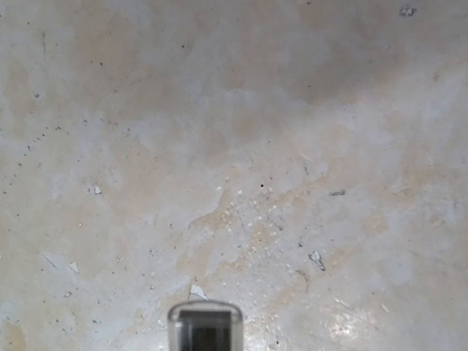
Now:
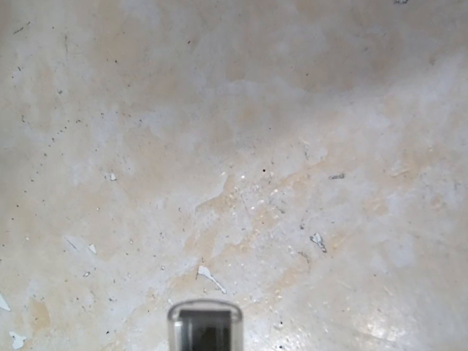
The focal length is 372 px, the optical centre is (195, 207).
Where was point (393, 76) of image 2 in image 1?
[397, 90]
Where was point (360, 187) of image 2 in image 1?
[361, 204]
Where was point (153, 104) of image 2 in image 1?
[143, 112]
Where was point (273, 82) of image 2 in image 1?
[273, 92]
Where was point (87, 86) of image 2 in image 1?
[69, 90]
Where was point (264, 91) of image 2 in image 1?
[264, 102]
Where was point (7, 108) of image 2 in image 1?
out of view
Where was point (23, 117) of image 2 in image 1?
out of view
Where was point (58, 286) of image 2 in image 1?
[36, 308]
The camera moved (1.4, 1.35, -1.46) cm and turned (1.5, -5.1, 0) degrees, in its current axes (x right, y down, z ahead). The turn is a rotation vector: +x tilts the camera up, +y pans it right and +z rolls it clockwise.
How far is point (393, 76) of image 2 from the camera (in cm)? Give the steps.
In image 1: (397, 90)
Lens distortion: small, but non-square pixels can throw off triangulation
Depth by eye ≈ 18.8 cm
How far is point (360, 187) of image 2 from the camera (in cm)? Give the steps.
In image 1: (361, 204)
Lens distortion: small
Corrected for the turn = (361, 204) rotated by (-1.5, 5.1, 0) degrees = (402, 214)
Parallax in x = 402 − 360 = 42 px
Pixels from centre = 402 − 195 = 207 px
Depth = (focal length × move right − pixels from centre × move ahead) / parallax = (372 × 1.4 − 207 × (-1.46)) / 42 = (520.8 − (-302.22)) / 42 = 823.02 / 42 = 19.6 cm
